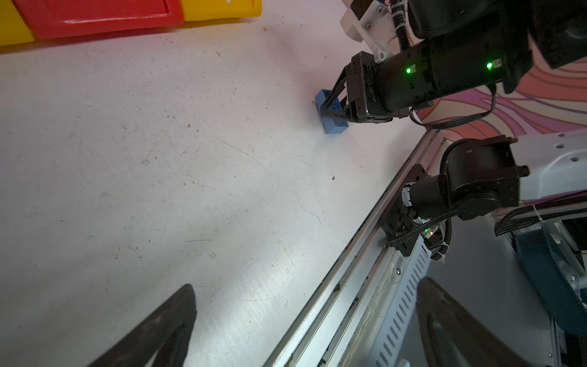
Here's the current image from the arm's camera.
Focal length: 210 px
Distance of the point at (203, 118) from the lens in millimeters? Answer: Roughly 232 mm from the viewpoint.
How far is it from the brick @ (333, 125) over to the point at (207, 78) in millimeters? Answer: It comes to 181 mm.
How much is the distance from the point at (156, 60) to the point at (503, 139) in millimeters? Answer: The distance is about 423 mm.
does the point at (156, 60) sit closer to the lens than the brick @ (333, 125) does Answer: Yes.
